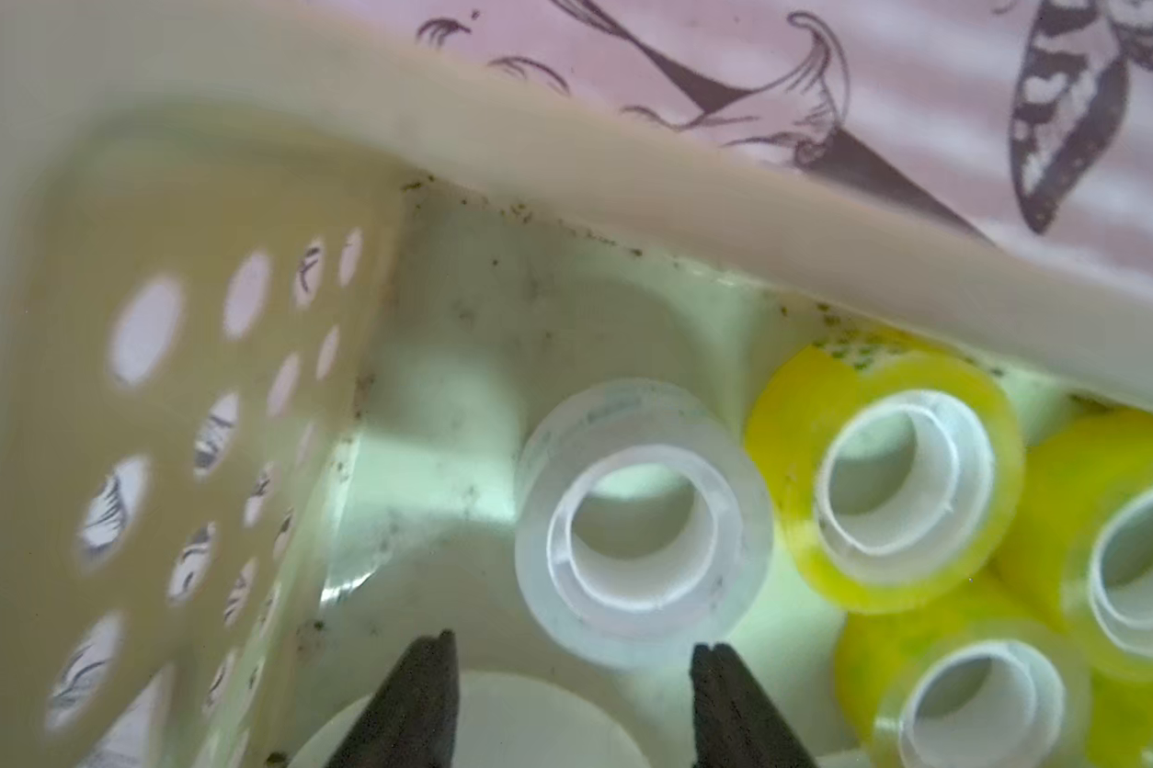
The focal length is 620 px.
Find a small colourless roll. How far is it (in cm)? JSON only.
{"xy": [639, 632], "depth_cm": 12.8}
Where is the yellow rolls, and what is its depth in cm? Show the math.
Pixel: (781, 444)
Endpoints: (843, 337), (946, 593)
Size in pixels = sqrt((946 - 843)**2 + (593 - 337)**2) = 276 px
Physical size ~ 5.1 cm
Distance from the camera = focal length * physical size / size in pixels = 620 * 5.1 / 276 = 11.5 cm
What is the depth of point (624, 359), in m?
0.12
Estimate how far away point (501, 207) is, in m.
0.11
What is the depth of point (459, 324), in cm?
11.7
